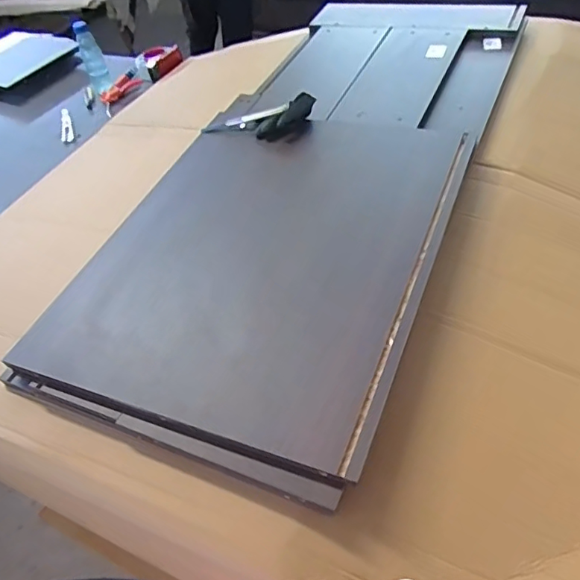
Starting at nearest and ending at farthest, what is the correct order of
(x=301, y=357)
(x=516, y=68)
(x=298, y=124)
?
(x=301, y=357)
(x=298, y=124)
(x=516, y=68)

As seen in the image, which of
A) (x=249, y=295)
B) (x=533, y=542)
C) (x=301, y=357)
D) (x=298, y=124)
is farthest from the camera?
(x=298, y=124)

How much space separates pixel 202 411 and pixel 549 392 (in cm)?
51.3

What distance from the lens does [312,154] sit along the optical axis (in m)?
1.108

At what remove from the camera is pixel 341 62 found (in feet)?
4.856

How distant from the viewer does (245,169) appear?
1066 millimetres

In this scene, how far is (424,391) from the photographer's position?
0.701m

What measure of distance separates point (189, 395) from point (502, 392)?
45.7 cm

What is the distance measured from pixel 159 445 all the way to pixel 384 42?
4.440 feet

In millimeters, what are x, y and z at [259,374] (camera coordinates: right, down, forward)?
(-45, 125, 724)

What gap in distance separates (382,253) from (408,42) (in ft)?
3.087

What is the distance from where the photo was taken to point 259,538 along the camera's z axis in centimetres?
60.5

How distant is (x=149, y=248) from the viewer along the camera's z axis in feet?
2.946

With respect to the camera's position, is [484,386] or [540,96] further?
[540,96]

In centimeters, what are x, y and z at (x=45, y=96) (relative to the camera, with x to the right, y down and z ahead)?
(-100.0, -78.2, 212.3)

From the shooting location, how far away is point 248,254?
87.3cm

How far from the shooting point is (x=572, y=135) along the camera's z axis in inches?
46.47

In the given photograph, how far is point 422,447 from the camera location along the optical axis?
0.657 meters

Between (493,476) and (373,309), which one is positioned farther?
(373,309)

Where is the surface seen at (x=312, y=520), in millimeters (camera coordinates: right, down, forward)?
(27, 281, 585)

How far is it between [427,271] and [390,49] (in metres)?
0.965

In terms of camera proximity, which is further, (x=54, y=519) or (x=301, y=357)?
(x=54, y=519)

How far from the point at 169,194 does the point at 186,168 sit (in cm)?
10.0
